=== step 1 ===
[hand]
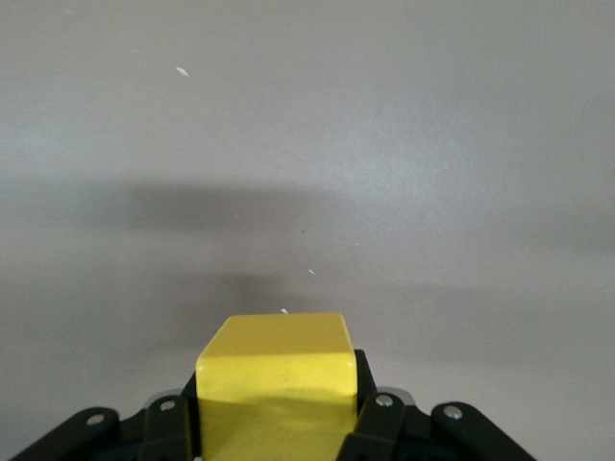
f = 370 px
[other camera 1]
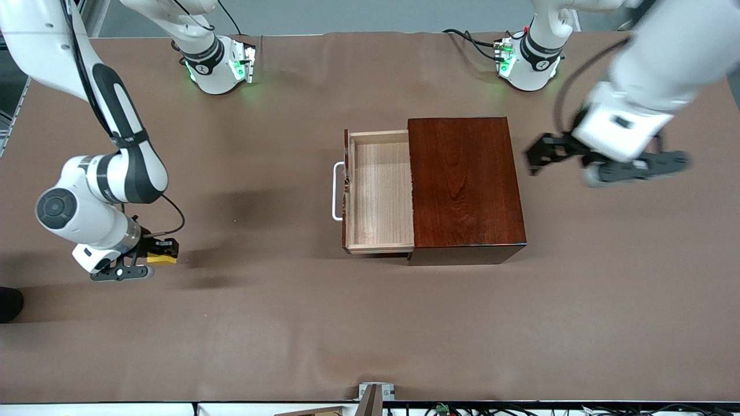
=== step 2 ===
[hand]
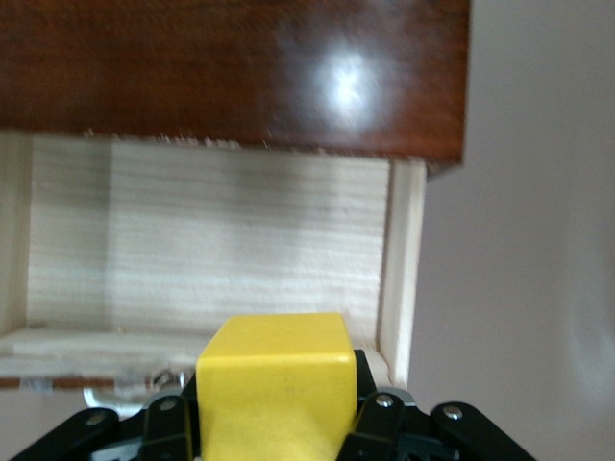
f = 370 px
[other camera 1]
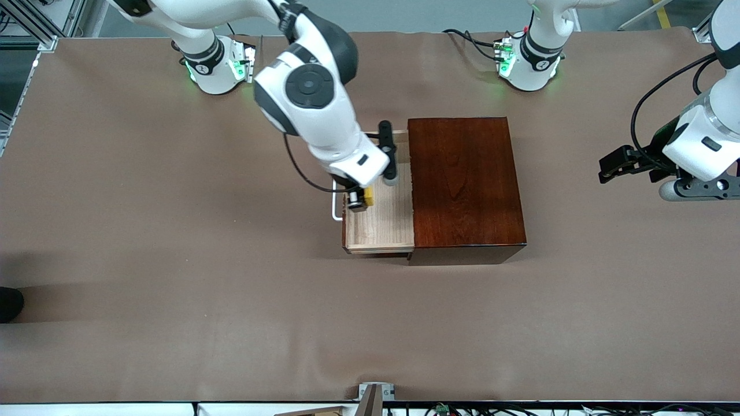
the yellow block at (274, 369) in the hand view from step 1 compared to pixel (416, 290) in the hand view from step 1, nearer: The yellow block at (274, 369) in the hand view from step 1.
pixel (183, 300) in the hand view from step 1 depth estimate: 25.6 cm.
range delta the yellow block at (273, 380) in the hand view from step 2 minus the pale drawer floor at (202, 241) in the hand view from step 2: -19.2 cm.
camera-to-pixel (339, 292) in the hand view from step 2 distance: 31.5 cm.
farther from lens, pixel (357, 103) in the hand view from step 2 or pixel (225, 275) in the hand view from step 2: Pixel (225, 275) in the hand view from step 2.
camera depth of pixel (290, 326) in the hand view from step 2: 14.8 cm.
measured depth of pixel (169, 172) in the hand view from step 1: 24.4 cm.
